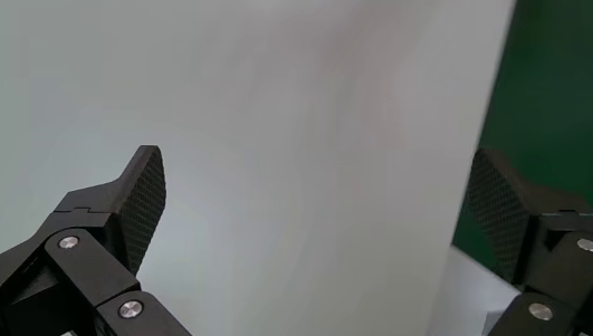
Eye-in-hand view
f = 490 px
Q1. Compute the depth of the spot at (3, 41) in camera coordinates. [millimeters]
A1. Estimated at 364 millimeters.

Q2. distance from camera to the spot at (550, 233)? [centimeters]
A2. It's roughly 11.8 centimeters from the lens.

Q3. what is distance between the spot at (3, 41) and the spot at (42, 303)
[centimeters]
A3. Just about 33.8 centimeters.

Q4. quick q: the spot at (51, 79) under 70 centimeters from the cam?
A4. yes

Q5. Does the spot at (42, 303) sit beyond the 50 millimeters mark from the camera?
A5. yes

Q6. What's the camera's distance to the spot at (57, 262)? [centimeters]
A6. Approximately 10.1 centimeters.

